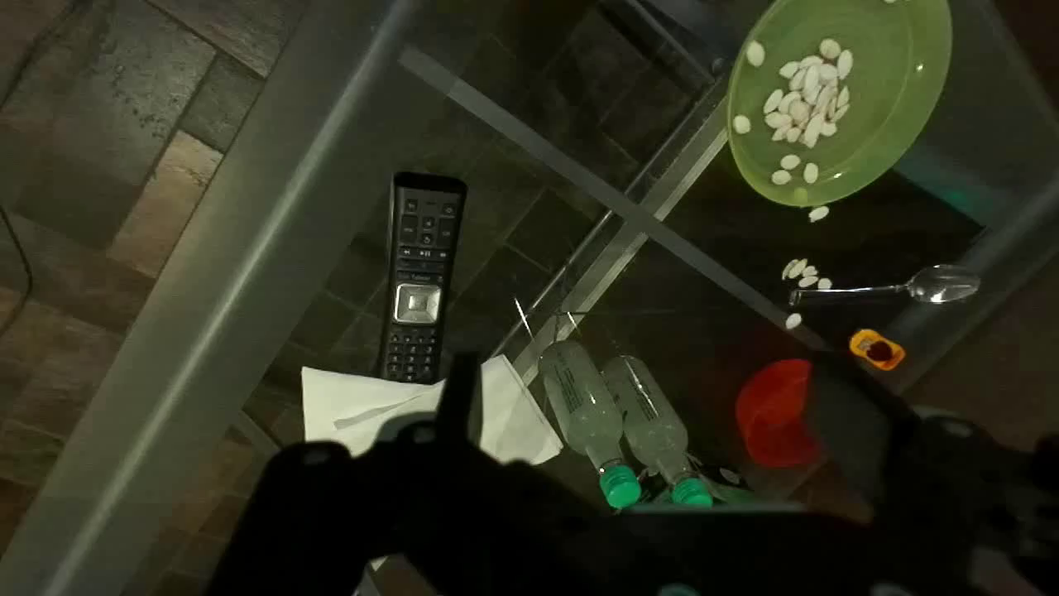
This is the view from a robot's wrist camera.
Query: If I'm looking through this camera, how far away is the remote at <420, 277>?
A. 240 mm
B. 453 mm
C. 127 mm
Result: B
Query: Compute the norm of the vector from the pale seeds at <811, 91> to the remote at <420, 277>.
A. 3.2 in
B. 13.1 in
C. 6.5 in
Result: B
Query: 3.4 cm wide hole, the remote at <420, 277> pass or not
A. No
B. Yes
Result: A
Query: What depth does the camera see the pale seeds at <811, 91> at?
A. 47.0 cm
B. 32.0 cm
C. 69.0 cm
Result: A
